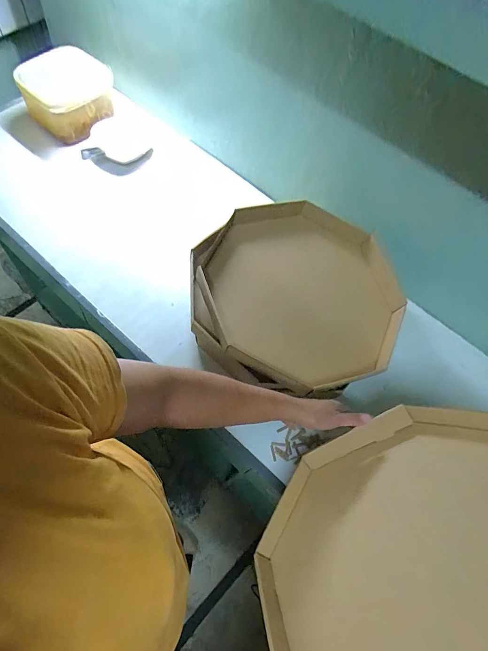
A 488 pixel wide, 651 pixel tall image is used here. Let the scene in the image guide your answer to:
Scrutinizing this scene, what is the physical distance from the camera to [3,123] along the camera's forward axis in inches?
42.46

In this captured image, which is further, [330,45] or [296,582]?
[330,45]

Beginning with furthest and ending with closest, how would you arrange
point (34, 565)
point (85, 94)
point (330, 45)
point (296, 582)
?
point (85, 94) → point (330, 45) → point (296, 582) → point (34, 565)

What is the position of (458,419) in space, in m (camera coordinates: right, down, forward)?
(0.286, 0.141, 0.485)

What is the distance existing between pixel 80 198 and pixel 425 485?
46.52 inches

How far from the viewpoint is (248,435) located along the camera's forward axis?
0.626m

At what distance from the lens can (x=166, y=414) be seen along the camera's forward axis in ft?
1.164

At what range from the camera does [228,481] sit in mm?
1187

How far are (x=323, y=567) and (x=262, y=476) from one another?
0.796m

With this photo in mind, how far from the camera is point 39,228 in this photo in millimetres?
1235

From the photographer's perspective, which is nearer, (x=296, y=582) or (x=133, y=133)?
(x=296, y=582)

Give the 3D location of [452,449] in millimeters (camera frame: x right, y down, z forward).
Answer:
(277, 179, 472)

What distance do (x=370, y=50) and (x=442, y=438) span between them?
25.03 inches

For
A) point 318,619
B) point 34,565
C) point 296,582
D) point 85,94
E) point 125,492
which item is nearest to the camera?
point 34,565

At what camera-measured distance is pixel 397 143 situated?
2.691 ft

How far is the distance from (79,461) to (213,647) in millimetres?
1175

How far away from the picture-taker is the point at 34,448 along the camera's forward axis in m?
0.157

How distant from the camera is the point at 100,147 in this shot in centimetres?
93.9

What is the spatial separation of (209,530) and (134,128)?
1272 millimetres

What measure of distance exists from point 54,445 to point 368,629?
44.1cm

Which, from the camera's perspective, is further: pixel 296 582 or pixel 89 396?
pixel 296 582

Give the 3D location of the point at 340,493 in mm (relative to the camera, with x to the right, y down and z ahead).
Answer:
(144, 266, 495)

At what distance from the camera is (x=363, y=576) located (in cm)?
41.2
